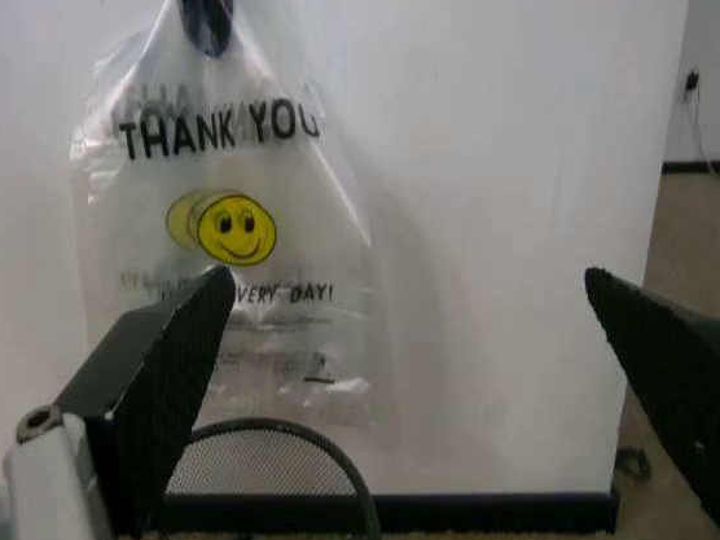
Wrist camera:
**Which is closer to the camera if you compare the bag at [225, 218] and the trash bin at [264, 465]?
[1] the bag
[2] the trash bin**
1

